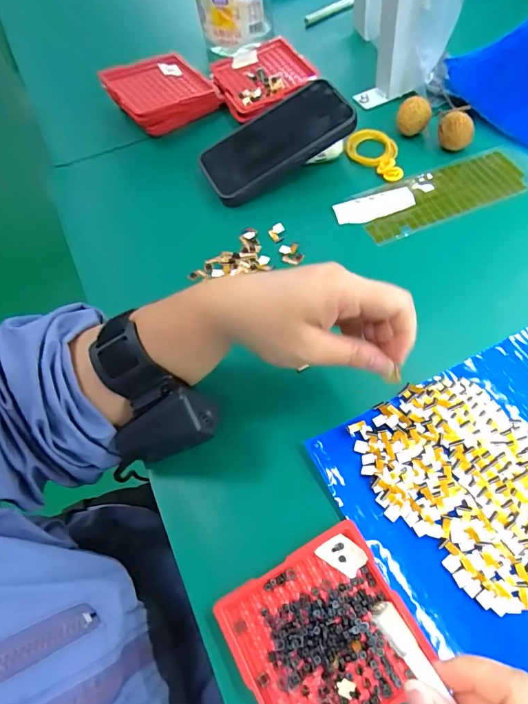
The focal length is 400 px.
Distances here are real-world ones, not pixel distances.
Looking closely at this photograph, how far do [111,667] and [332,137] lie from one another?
18.20 inches

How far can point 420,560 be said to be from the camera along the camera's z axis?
234 millimetres

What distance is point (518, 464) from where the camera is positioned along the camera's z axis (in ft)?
0.84

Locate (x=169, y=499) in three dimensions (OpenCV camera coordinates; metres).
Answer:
(-0.063, 0.104, 0.279)

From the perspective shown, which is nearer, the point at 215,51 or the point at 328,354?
the point at 328,354

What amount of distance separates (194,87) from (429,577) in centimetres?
58.3

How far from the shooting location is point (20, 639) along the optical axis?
7.69 inches

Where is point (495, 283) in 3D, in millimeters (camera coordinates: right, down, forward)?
(228, -65, 378)

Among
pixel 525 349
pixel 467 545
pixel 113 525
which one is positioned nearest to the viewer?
pixel 467 545

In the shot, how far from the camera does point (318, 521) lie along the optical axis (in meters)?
0.26

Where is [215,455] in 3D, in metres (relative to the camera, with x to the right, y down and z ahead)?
(-0.033, 0.077, 0.294)

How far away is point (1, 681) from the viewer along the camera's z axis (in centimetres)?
18.0

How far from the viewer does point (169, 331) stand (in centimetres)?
25.8

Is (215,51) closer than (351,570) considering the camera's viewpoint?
No

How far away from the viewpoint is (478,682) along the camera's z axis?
0.464 ft

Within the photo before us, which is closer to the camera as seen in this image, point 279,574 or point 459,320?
point 279,574

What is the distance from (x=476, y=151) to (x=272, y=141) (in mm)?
224

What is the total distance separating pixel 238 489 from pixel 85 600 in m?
0.11

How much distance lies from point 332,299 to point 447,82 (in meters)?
0.41

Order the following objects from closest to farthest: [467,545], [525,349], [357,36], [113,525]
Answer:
[467,545] < [525,349] < [113,525] < [357,36]

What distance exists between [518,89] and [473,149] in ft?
0.50

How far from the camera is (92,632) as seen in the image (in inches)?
8.59

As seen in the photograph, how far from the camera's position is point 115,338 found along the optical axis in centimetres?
26.6
